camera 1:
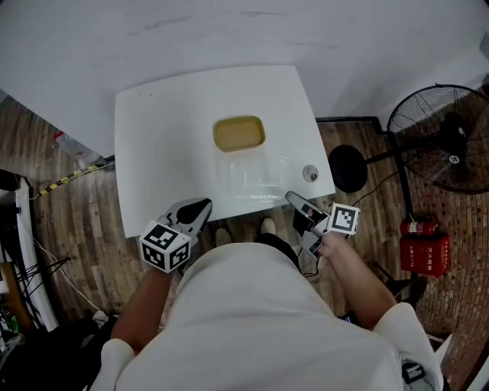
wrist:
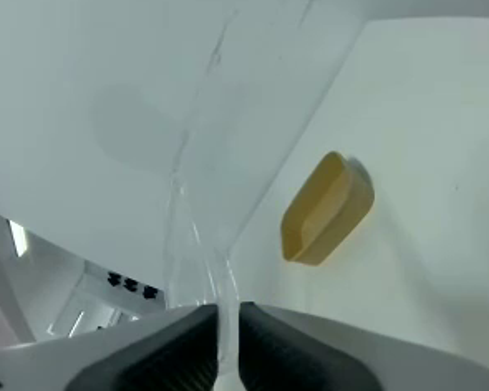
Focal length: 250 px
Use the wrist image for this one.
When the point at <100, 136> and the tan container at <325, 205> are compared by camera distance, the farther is the point at <100, 136>.
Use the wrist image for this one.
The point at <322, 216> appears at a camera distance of 39.0 cm.
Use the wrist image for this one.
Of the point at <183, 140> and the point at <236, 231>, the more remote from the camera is the point at <236, 231>.
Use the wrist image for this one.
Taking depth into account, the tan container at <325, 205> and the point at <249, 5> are 46.8 cm apart.
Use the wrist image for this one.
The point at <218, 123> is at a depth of 64.7 cm.
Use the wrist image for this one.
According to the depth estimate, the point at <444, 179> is 21.7 cm from the camera.
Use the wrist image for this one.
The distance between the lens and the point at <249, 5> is 48.1 cm.
